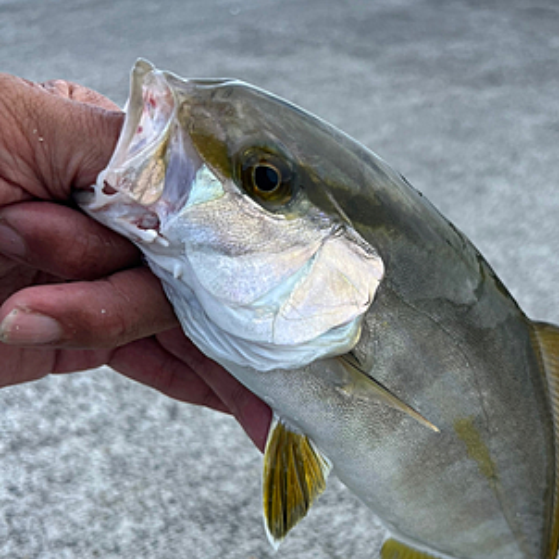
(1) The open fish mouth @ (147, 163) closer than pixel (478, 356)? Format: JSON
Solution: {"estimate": true}
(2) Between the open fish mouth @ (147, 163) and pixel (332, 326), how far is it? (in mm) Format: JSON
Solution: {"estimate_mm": 82}
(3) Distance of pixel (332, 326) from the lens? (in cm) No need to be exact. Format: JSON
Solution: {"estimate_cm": 43}
